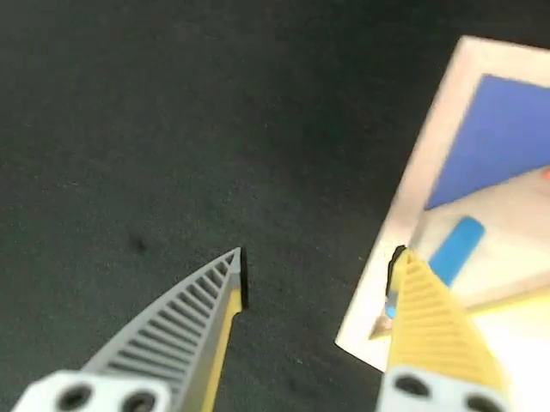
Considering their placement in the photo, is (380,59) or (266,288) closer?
(380,59)

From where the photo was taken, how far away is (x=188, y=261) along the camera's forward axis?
7.46 inches

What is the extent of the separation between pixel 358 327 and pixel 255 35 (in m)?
0.124

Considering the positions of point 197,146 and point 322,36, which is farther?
point 197,146

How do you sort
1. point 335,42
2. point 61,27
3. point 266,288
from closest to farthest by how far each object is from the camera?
point 335,42, point 266,288, point 61,27

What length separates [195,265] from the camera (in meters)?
0.188

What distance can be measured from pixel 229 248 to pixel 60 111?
0.429 feet

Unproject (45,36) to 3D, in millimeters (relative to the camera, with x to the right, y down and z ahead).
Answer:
(-126, -94, 223)

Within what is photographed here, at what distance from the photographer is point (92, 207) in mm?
217

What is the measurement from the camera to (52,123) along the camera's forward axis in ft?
0.741

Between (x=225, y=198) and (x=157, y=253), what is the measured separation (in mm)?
51

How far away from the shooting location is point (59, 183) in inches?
8.98

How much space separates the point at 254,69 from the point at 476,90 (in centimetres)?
8.4

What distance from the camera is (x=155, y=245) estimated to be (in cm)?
19.8

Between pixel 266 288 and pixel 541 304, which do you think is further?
pixel 266 288

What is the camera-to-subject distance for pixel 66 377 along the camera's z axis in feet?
0.239

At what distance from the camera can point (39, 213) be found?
0.239 meters

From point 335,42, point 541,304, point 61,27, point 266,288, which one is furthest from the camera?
point 61,27

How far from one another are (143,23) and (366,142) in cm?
12.3

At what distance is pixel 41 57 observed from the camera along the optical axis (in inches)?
8.90

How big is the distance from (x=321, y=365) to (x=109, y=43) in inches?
7.27

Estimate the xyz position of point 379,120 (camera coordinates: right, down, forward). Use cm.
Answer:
(4.2, -2.9, 14.3)

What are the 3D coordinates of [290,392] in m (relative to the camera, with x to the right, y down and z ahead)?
(0.011, 0.083, 0.171)
